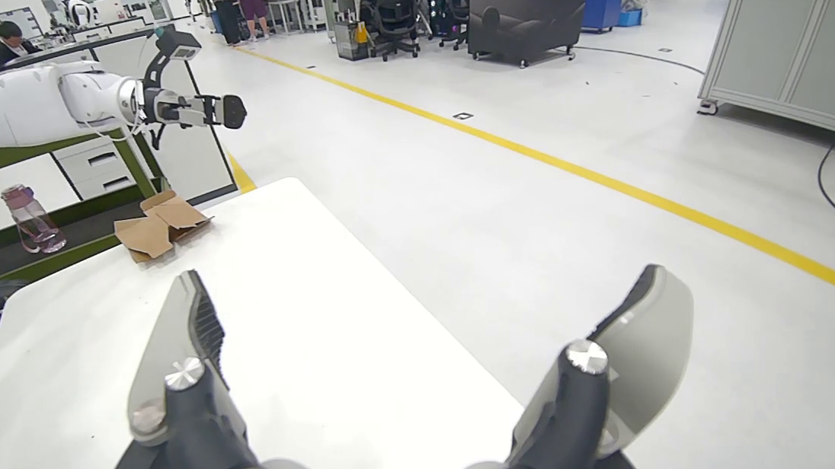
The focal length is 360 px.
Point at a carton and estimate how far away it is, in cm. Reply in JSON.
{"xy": [171, 220], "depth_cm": 68.3}
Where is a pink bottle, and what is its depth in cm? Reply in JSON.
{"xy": [35, 225], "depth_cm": 87.0}
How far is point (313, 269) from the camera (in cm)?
58.6
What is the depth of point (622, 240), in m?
1.48
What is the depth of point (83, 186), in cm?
140.2
